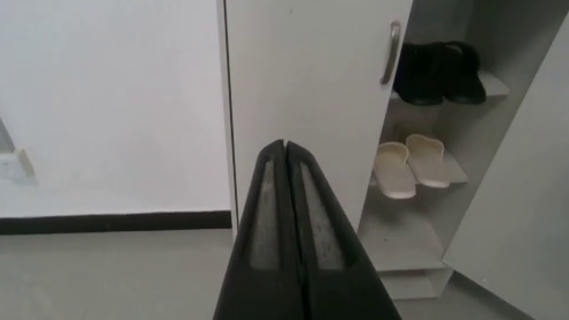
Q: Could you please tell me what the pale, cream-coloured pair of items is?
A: A pair of slippers
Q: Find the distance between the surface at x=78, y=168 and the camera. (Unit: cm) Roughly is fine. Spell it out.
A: Eighty-six centimetres.
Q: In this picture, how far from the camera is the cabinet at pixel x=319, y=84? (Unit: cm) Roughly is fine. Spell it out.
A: Fifty-two centimetres.
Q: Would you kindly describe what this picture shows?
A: A dark gripper points towards a white cabinet beside a white wall, with one door open to show black and cream footwear on its shelves.
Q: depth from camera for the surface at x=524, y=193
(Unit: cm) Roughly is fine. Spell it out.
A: Sixty-five centimetres.
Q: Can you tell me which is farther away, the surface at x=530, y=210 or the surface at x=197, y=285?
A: The surface at x=197, y=285.
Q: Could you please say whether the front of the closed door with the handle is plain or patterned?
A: The front of the closed door is plain, with no pattern.
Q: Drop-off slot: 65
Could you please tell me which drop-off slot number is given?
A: The drop-off slot given is 65.
